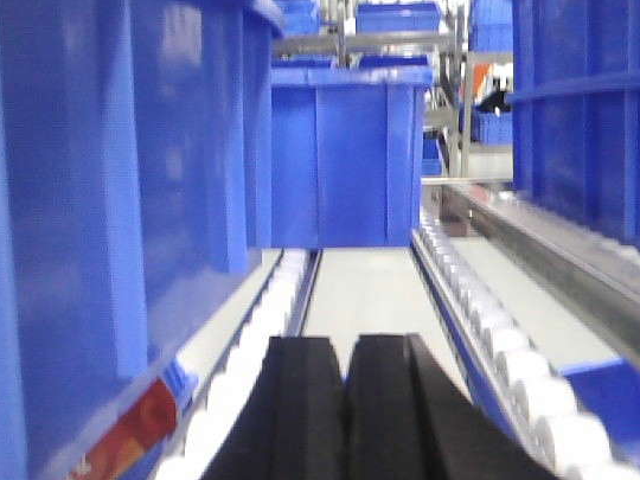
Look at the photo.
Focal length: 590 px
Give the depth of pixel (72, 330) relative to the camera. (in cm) approx. 19.9 cm
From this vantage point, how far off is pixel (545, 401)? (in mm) approx. 298 mm
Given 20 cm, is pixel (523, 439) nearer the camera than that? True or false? false
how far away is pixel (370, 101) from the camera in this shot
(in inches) approx. 21.3 in
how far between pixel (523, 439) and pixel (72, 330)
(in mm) approx. 210 mm
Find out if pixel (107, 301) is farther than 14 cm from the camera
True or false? true
